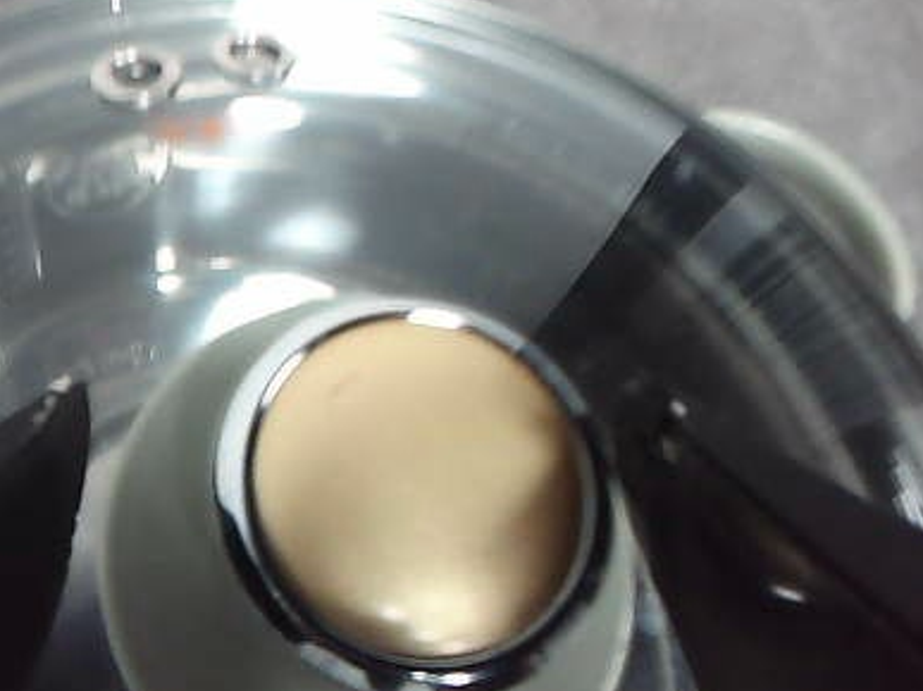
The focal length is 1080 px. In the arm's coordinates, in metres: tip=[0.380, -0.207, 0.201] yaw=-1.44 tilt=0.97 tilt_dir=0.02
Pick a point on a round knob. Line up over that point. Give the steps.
Round knob: pixel (411, 515)
Spot straight below the gripper: (355, 413)
Offset right in the image ≈ 0.005 m
Offset up in the image ≈ -0.015 m
Image right, in the arm's axes = (cos(yaw), sin(yaw)) = (cos(-1.44), sin(-1.44)) = (0.130, -0.991)
Image up, in the arm's axes = (-sin(yaw), cos(yaw)) = (0.991, 0.130)
Move = offset right × image right + offset up × image up = 0.005 × (0.130, -0.991) + (-0.015) × (0.991, 0.130) = (-0.014, -0.007) m
Target = tip + move = (0.380, -0.207) + (-0.014, -0.007) = (0.366, -0.214) m
Length of the move = √((-0.014)² + (-0.007)²) = 0.016 m
Lined up already (within 0.02 m)? 0.016 < 0.02, so yes
